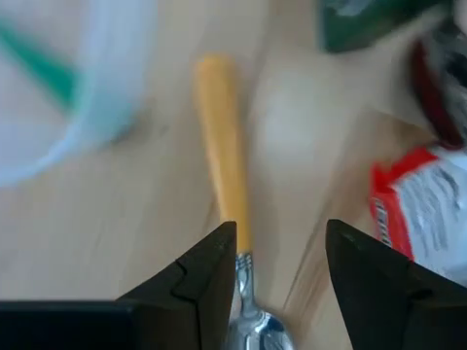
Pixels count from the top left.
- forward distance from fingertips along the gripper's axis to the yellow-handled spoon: 1.3 inches
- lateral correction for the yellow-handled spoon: Left 0.3 inches
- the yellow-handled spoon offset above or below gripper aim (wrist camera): Down 3.1 inches
